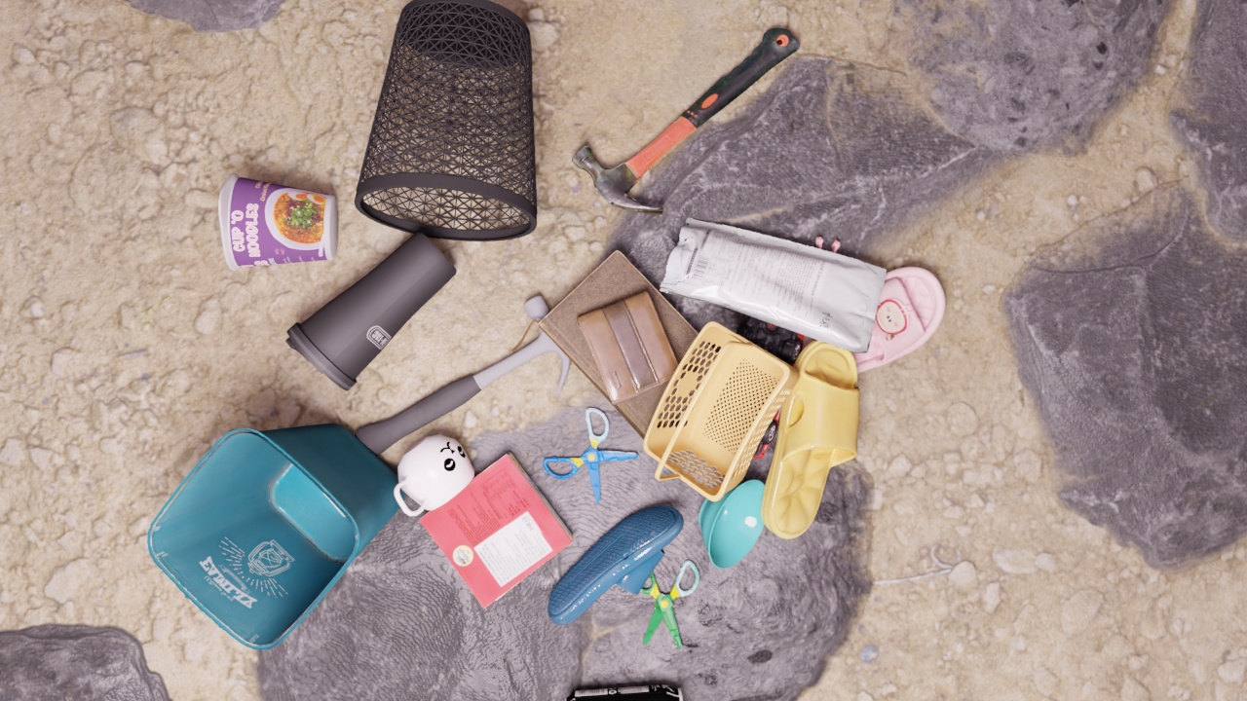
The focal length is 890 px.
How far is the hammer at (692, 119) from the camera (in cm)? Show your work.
Edge pixels: (585, 171), (797, 38)
True size across the view ≈ 33.2 cm
Size in the image = √((797 - 585)² + (171 - 38)²) = 250 px
Depth = focal length × true size / size in the image = 890 × 33.2 / 250 = 118.2 cm
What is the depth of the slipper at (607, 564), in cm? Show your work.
Edge pixels: (557, 624), (674, 507)
True size across the view ≈ 20.9 cm
Size in the image = √((674 - 557)² + (624 - 507)²) = 165 px
Depth = focal length × true size / size in the image = 890 × 20.9 / 165 = 112.7 cm
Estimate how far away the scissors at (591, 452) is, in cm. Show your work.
Edge pixels: (604, 411), (549, 475)
True size across the view ≈ 11.1 cm
Size in the image = √((604 - 549)² + (475 - 411)²) = 84 px
Depth = focal length × true size / size in the image = 890 × 11.1 / 84 = 117.6 cm
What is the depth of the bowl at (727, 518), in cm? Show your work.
Edge pixels: (732, 489), (732, 566)
True size across the view ≈ 9.9 cm
Size in the image = 566 - 489 = 77 px
Depth = focal length × true size / size in the image = 890 × 9.9 / 77 = 114.4 cm
